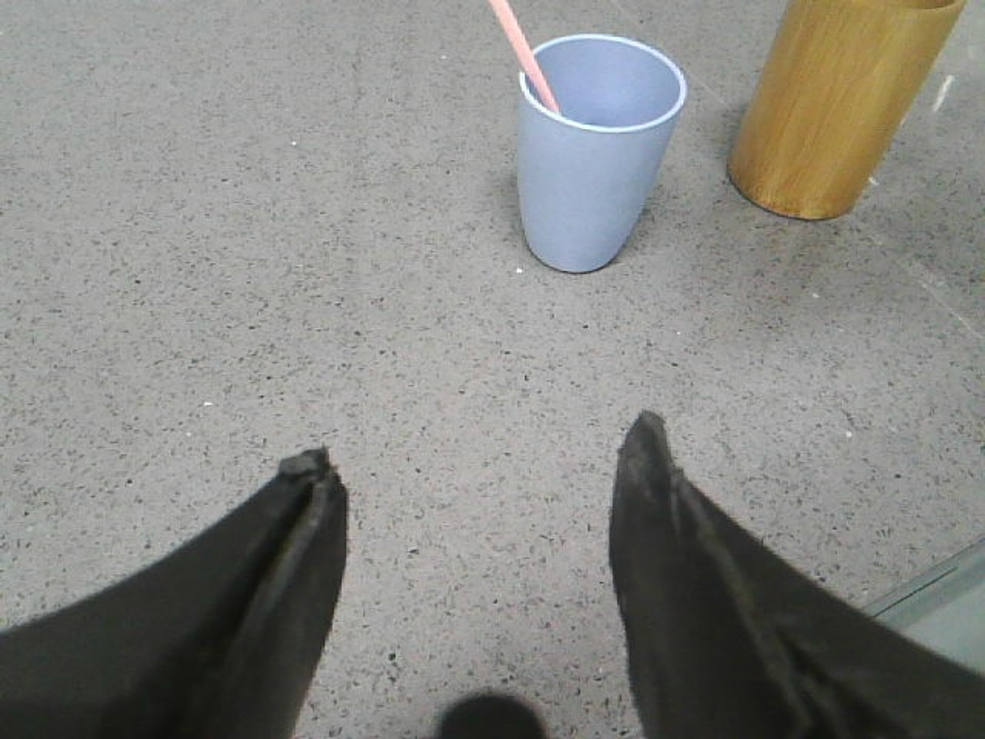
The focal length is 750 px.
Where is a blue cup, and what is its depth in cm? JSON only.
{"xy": [590, 160], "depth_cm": 34.4}
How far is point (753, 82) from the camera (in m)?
0.55
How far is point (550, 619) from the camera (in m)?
0.30
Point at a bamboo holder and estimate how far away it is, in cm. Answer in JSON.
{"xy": [850, 62], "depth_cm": 38.1}
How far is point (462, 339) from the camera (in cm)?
38.8
